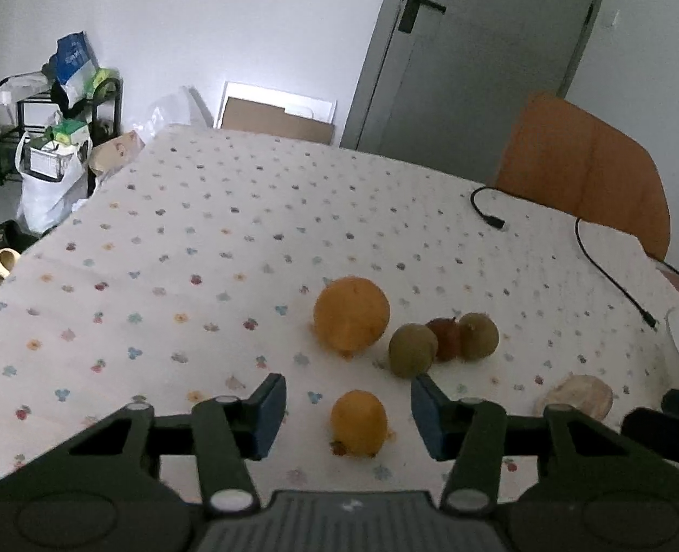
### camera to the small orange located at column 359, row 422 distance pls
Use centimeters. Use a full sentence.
The estimated depth of the small orange located at column 359, row 422 from the camera is 16 cm.

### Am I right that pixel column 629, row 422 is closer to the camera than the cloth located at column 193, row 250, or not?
Yes.

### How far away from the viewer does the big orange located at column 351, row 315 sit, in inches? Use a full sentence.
The estimated depth of the big orange located at column 351, row 315 from the camera is 8 in.

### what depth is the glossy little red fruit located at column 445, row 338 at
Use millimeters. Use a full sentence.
Relative to the camera, the glossy little red fruit located at column 445, row 338 sits at a depth of 214 mm.

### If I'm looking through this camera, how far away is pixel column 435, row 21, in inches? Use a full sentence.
Relative to the camera, pixel column 435, row 21 sits at a depth of 52 in.

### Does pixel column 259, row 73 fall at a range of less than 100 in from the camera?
Yes.

